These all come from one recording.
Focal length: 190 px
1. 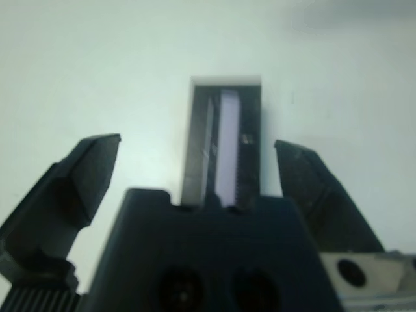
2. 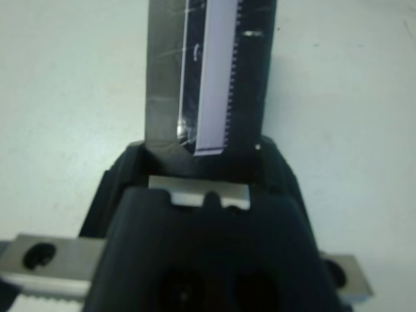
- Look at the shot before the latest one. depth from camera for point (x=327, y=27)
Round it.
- It's roughly 18 cm from the lens.
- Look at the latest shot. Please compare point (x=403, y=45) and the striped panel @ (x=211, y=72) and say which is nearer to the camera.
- It's the striped panel @ (x=211, y=72).
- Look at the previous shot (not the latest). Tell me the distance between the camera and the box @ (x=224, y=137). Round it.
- Roughly 15 cm from the viewpoint.
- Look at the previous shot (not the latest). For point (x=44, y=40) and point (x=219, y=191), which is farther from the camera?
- Point (x=44, y=40) sits farther back.
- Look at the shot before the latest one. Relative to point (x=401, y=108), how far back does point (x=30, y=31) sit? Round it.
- That's about 11 cm.
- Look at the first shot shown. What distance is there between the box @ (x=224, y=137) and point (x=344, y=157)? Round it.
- Just about 10 cm.
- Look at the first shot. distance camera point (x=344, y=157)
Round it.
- 15 cm or so.
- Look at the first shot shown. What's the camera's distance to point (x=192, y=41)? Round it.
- 20 cm, roughly.
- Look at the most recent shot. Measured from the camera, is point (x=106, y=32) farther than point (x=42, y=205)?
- yes
